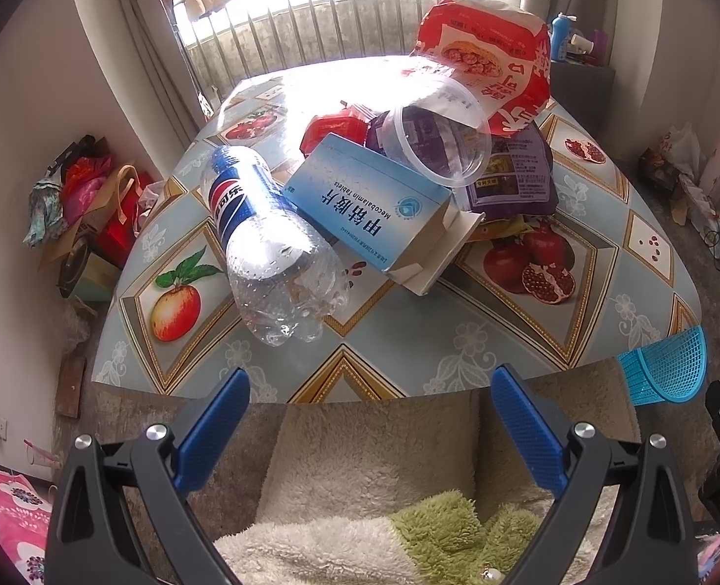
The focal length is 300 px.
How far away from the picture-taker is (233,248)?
0.171 meters

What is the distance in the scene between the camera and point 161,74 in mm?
809

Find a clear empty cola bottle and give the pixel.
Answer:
(267, 249)

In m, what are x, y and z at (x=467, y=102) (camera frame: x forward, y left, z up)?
(0.215, -0.093, 0.168)

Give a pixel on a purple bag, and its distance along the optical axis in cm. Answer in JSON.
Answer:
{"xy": [518, 175], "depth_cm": 19.6}

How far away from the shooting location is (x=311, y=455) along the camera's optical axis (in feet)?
0.606

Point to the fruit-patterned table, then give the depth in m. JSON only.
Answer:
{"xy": [469, 347], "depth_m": 0.178}

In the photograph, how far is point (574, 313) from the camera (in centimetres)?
17.3

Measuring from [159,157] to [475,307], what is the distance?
4.468 ft

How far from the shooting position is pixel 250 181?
0.205 meters

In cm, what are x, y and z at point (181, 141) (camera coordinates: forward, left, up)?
(112.1, 86.3, 70.9)

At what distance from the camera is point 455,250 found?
0.598 feet

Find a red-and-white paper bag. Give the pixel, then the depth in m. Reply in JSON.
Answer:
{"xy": [488, 57], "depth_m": 0.235}

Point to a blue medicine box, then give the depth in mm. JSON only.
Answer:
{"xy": [375, 205], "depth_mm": 199}

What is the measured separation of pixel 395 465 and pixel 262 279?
143mm

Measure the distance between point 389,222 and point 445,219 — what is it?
36mm

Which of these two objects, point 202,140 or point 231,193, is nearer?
point 231,193

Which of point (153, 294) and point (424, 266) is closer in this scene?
point (424, 266)

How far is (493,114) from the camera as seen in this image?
20.6 cm

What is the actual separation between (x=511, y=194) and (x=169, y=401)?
0.308 m

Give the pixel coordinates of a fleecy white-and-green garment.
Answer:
[351, 549]

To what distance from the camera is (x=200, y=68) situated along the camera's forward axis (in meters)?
1.655
